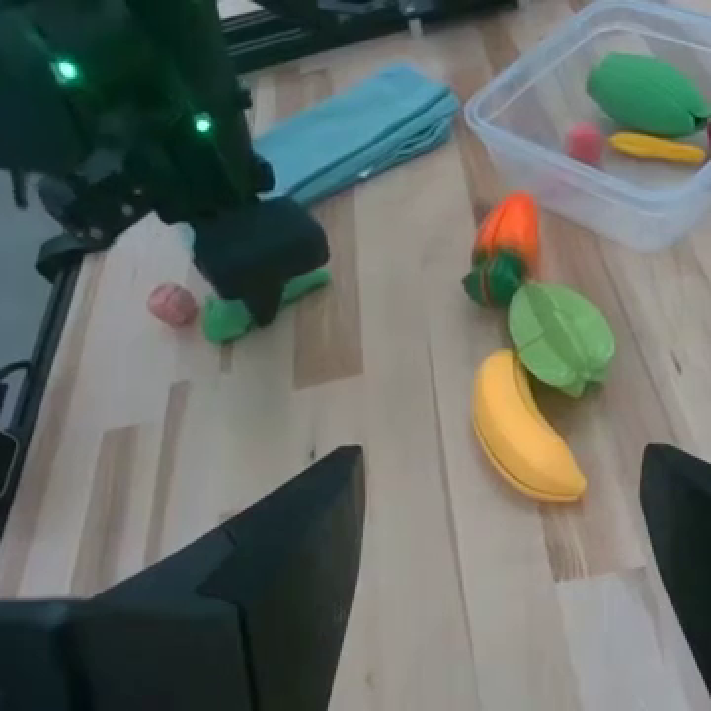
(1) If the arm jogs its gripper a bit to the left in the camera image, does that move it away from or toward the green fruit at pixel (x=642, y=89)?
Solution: Away from.
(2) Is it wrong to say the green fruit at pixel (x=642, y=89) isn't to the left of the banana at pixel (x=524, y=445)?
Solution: No.
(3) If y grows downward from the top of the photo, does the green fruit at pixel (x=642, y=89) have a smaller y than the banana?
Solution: Yes.
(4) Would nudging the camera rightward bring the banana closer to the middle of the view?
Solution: Yes.
